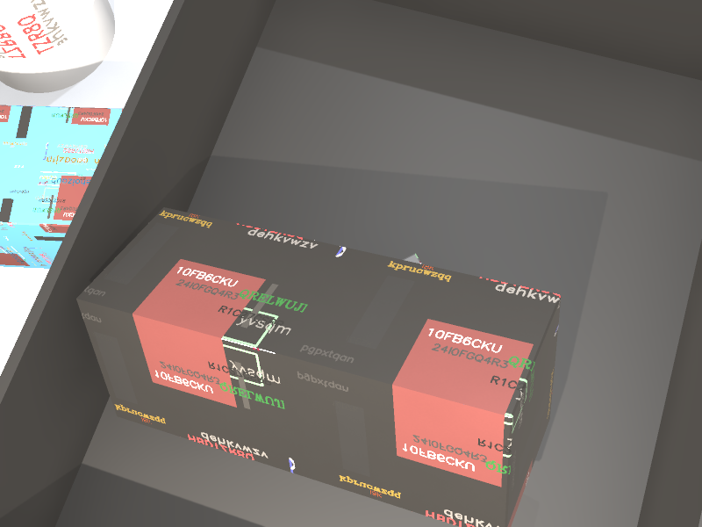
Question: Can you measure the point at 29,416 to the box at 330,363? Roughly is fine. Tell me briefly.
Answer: Somewhere around 6 inches.

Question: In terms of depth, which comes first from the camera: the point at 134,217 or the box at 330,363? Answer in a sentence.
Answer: The closer one is the box at 330,363.

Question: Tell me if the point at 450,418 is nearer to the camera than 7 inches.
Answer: no

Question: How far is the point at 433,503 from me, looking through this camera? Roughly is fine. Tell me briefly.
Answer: Looks like 16 inches.

